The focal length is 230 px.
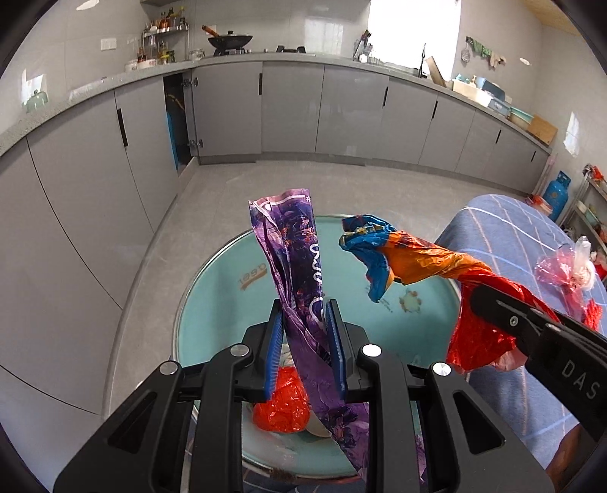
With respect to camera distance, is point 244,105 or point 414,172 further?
point 414,172

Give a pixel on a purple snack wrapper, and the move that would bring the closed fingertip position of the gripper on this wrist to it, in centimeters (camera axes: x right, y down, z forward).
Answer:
(294, 243), offset (-0.5, -3.8, 0.2)

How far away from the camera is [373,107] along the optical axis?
1.318 meters

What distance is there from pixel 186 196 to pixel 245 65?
875 mm

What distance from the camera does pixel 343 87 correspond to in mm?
1211

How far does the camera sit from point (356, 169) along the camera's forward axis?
1.613 m

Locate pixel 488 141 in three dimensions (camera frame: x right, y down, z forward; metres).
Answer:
(1.675, -0.979, 1.453)

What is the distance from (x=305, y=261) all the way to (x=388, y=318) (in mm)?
175

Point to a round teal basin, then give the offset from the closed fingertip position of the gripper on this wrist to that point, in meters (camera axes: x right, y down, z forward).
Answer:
[213, 303], offset (-0.078, 0.012, 0.056)

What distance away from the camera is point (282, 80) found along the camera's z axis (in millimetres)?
1158

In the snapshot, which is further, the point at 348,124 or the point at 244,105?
the point at 348,124

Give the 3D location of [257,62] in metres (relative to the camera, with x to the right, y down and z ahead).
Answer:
(-0.275, -1.112, 1.045)

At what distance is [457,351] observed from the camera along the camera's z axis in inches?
4.52

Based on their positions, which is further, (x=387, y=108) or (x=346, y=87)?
(x=387, y=108)

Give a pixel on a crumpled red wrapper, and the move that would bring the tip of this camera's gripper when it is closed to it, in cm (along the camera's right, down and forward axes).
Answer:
(283, 406), offset (-1.9, 10.8, 4.8)

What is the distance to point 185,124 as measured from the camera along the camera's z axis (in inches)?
49.95

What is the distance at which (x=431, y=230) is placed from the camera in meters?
1.230

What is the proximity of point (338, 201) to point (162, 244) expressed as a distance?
3.166 feet

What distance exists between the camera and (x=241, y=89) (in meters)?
1.161

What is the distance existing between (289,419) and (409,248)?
7.01 inches
